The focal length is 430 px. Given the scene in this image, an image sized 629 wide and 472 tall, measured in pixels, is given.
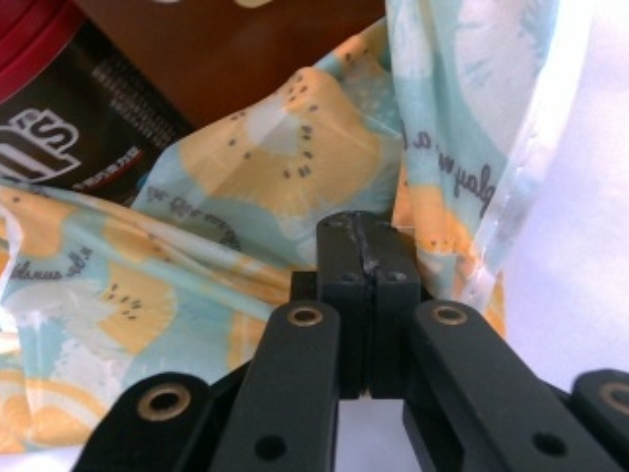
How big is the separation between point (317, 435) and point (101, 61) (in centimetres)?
8.6

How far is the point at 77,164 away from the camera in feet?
0.335

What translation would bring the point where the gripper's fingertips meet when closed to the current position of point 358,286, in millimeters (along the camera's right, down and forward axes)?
(-5, 2, -38)

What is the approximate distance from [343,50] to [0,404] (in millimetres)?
124

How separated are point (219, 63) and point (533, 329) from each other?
3.59 inches

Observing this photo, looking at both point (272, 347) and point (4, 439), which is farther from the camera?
point (4, 439)

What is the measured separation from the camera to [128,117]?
0.333 feet

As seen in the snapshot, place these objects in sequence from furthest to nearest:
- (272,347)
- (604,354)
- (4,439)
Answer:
(4,439)
(604,354)
(272,347)

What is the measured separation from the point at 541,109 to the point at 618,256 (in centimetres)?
5.2

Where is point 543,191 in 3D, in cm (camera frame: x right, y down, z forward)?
(5.8, -1.1, 10.6)

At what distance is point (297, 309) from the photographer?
7.1cm

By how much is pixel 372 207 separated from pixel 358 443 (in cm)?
5.3

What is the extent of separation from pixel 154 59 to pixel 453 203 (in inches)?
2.61

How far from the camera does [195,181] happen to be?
0.346 ft

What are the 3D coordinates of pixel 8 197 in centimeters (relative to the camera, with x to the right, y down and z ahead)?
(-7.4, -0.9, 10.5)

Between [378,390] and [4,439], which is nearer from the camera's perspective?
[378,390]

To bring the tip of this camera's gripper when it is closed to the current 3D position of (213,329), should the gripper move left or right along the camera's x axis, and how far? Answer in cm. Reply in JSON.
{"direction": "left", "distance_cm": 3.4}

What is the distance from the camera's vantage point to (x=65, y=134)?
95 mm

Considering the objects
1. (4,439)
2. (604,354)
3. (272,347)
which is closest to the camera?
(272,347)

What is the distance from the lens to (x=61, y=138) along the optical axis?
0.311ft

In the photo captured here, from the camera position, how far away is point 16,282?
4.38 inches

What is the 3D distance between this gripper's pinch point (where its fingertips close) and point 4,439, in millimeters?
106

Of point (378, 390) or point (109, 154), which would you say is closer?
point (378, 390)

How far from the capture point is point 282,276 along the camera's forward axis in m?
0.095

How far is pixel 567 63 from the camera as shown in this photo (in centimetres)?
6.3

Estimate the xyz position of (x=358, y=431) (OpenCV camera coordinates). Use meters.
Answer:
(0.010, 0.044, 0.096)

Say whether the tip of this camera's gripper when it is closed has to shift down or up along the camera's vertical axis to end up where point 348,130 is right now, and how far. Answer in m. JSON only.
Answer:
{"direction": "up", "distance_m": 0.031}
